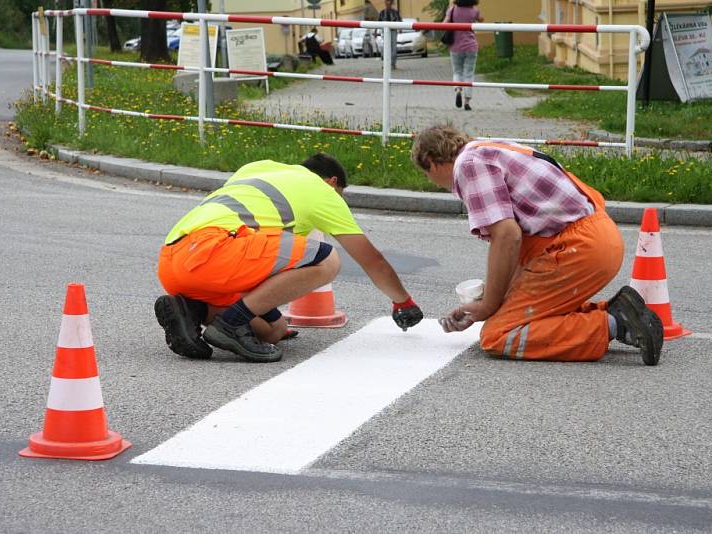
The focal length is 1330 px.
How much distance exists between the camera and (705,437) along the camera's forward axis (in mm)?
4906

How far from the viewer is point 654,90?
675 inches

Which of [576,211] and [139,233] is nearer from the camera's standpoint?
[576,211]

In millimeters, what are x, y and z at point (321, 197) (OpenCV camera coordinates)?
(-159, -320, 6131)

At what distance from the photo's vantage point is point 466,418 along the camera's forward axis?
5159 millimetres

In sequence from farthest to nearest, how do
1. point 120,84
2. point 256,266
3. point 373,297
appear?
point 120,84
point 373,297
point 256,266

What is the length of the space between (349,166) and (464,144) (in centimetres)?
602

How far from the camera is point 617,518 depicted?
408cm

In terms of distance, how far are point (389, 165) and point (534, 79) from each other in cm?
1278

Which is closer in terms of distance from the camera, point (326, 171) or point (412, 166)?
point (326, 171)

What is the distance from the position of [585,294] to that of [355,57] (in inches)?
1806

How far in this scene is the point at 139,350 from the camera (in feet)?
21.0

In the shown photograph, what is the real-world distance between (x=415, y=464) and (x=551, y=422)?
29.3 inches

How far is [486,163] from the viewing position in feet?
19.4

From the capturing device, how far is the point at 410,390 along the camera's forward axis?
220 inches

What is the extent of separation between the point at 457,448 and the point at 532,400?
0.74 m

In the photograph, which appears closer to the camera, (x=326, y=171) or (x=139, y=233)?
(x=326, y=171)

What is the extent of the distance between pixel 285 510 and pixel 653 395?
6.53 ft

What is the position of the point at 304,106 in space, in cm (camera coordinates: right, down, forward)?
(-75, -232, 1931)

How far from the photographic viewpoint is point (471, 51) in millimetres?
18372

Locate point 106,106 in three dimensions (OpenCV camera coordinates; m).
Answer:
(-3.08, -1.98, 16.46)

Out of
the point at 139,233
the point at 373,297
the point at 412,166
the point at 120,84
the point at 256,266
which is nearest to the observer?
the point at 256,266

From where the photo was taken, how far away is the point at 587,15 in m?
25.2
